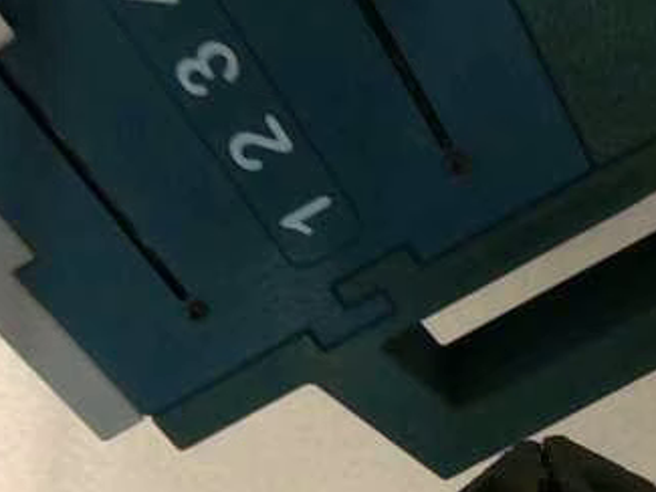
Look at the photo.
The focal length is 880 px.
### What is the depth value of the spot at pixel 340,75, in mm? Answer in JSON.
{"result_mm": 152}

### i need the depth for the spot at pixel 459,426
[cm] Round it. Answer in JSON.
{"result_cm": 18}

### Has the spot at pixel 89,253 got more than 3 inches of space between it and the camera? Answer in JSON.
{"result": true}

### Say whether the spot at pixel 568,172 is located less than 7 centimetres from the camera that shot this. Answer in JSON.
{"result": false}

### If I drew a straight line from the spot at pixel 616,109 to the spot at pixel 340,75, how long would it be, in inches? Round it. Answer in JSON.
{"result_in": 2}

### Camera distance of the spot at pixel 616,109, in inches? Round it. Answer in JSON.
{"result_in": 6}

